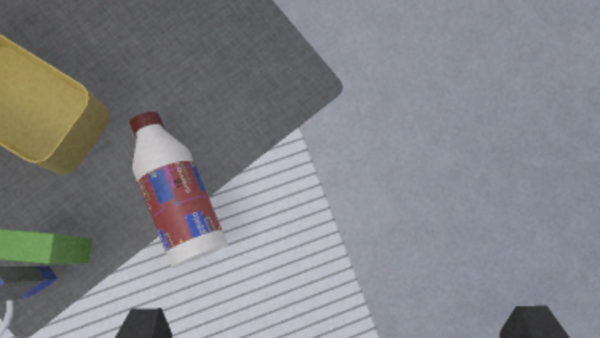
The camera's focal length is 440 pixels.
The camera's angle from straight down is 13 degrees.
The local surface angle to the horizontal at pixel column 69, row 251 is 90 degrees.
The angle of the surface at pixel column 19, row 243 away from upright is 90 degrees.
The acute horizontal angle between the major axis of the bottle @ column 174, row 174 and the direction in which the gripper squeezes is 67 degrees.
